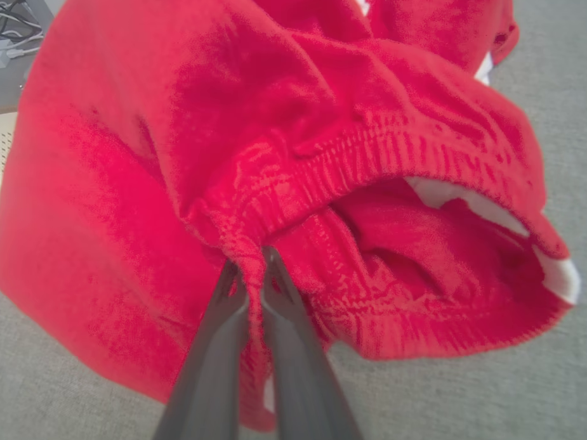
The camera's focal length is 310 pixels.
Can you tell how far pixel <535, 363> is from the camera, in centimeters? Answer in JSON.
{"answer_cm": 12.9}
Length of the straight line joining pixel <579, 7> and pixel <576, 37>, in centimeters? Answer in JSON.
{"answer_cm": 5.8}
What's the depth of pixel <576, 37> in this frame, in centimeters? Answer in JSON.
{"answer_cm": 23.3}
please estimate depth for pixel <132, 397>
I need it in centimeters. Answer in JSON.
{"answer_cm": 11.8}
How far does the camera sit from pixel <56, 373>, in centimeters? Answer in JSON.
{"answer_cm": 11.9}
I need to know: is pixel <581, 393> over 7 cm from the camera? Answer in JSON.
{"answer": true}
